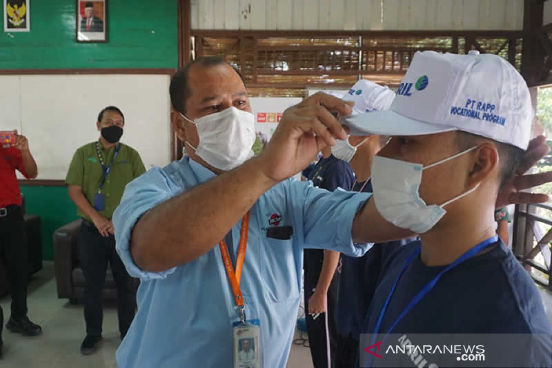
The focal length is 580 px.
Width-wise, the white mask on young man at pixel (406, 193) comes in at 17.2 centimetres.
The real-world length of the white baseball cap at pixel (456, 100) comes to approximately 27.5 centimetres.
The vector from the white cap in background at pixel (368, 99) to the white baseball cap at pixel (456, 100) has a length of 75.2 centimetres.
